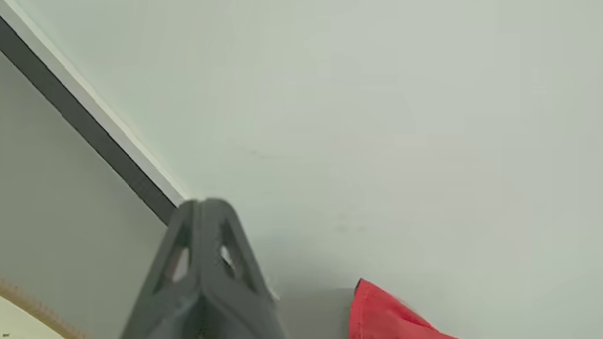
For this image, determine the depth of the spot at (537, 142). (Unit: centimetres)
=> 74.3 centimetres.
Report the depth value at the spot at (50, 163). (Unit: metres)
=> 0.667 metres.
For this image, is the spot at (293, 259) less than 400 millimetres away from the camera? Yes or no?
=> No.
